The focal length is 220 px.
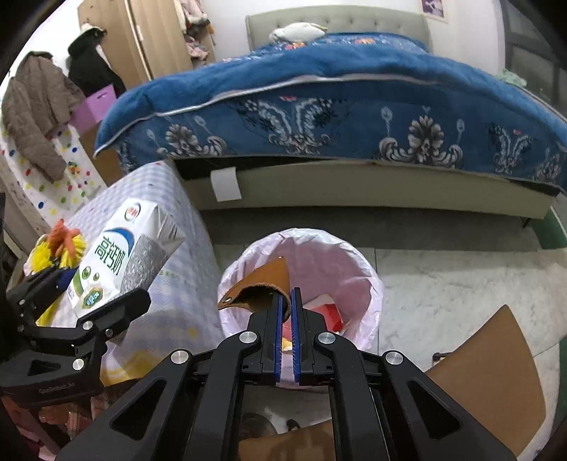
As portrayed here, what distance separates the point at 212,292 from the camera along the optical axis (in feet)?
1.266

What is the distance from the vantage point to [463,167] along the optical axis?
0.402 metres

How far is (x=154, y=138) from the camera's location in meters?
0.482

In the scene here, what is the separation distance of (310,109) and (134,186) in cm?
40.6

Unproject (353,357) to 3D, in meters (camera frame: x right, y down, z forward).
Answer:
(0.023, 0.040, 0.065)

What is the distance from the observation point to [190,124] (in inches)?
17.50

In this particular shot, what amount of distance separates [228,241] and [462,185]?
0.825 metres

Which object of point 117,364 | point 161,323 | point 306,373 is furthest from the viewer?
point 161,323

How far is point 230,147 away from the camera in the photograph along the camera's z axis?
0.498 m

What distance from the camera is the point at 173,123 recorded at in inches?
17.48

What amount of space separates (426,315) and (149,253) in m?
0.664

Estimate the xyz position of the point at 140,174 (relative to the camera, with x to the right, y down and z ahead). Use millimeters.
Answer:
(-343, -157, 413)

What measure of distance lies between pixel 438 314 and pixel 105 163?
2.092m

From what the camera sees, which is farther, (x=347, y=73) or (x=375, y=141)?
(x=375, y=141)

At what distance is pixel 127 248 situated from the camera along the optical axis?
122mm

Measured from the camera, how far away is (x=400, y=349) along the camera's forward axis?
1.557ft

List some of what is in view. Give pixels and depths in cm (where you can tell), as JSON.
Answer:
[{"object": "blue quilt", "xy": [336, 106], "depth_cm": 37.6}, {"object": "pink bag", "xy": [354, 259], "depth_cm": 36.4}, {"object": "brown leather scrap", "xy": [262, 287]}]

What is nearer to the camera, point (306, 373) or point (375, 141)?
point (306, 373)
